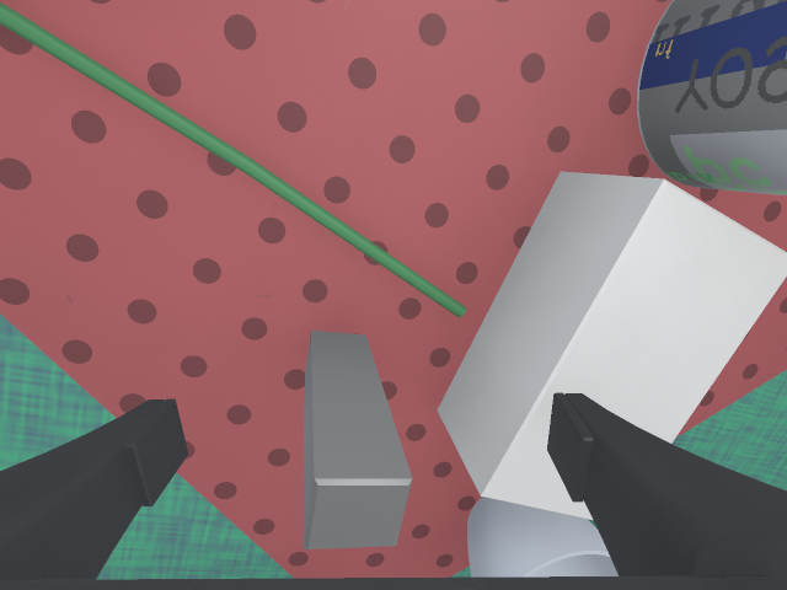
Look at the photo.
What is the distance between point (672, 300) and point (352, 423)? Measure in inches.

3.4

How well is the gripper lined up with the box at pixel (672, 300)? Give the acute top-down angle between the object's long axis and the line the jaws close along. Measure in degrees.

64

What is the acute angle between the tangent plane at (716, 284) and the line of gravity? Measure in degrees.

90

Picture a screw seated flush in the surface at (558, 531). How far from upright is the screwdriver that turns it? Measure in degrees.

85

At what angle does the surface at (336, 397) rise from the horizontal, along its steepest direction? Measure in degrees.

90

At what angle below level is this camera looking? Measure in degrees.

68

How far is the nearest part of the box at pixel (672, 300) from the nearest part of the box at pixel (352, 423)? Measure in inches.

1.3

